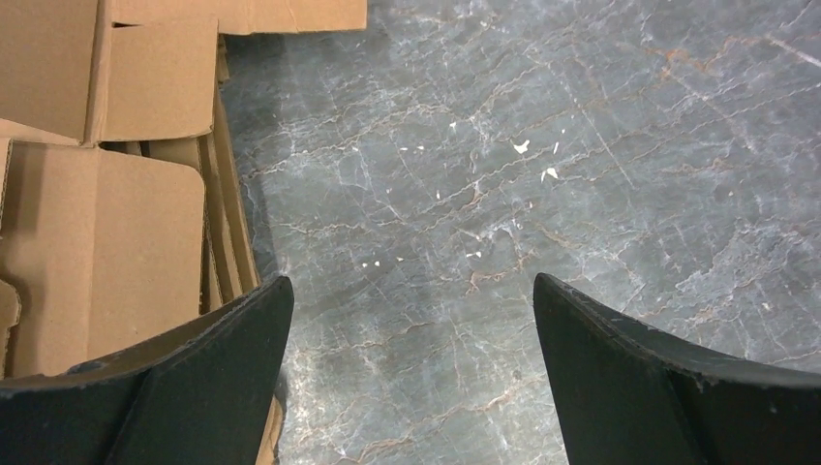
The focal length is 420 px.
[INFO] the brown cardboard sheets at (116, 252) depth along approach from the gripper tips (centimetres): 3
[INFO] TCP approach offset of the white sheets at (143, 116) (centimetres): Not in this picture
